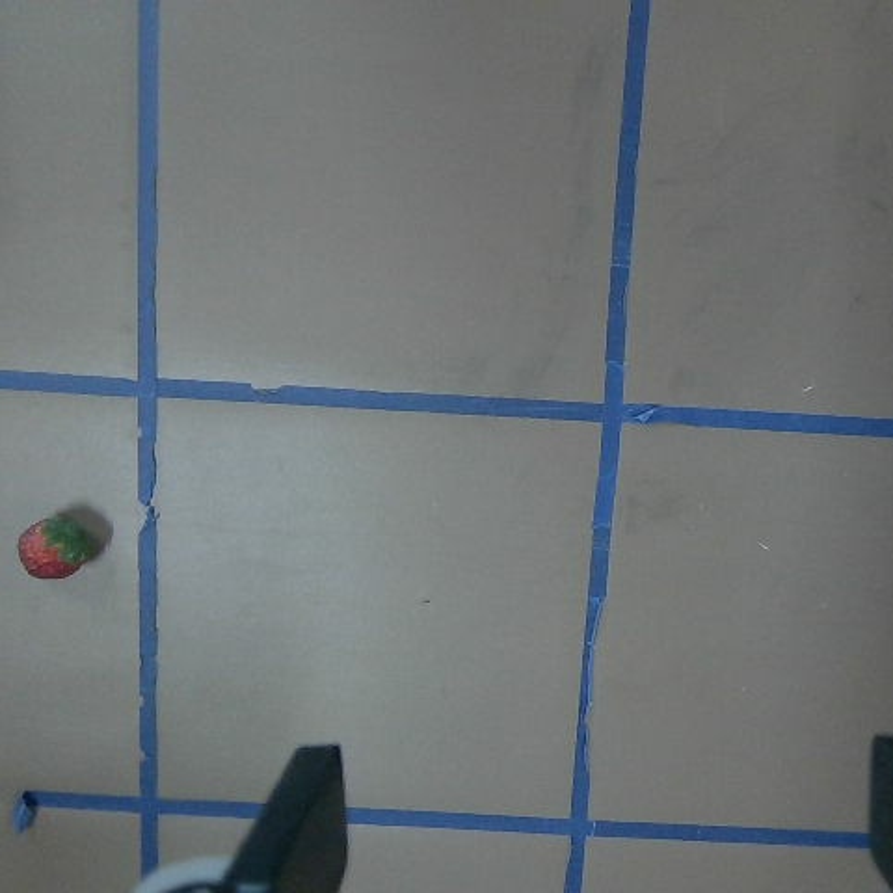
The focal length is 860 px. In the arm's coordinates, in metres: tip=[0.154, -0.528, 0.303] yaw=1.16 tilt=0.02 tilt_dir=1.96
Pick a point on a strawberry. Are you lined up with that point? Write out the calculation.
Strawberry: at (56, 547)
Spot straight below the gripper: (556, 507)
Gap right in the picture ≈ -0.254 m
Gap up in the picture ≈ -0.010 m
Picture right, in the arm's axes = (cos(yaw), sin(yaw)) = (cos(1.16), sin(1.16)) = (0.399, 0.917)
Picture up, in the arm's axes = (-sin(yaw), cos(yaw)) = (-0.917, 0.399)
Move = gap right × picture right + gap up × picture up = -0.254 × (0.399, 0.917) + (-0.010) × (-0.917, 0.399) = (-0.092, -0.237) m
Target = tip + move = (0.154, -0.528) + (-0.092, -0.237) = (0.062, -0.765) m
Length of the move = √((-0.092)² + (-0.237)²) = 0.254 m
Lined up (within 0.02 m)? 0.254 ≥ 0.02, so no
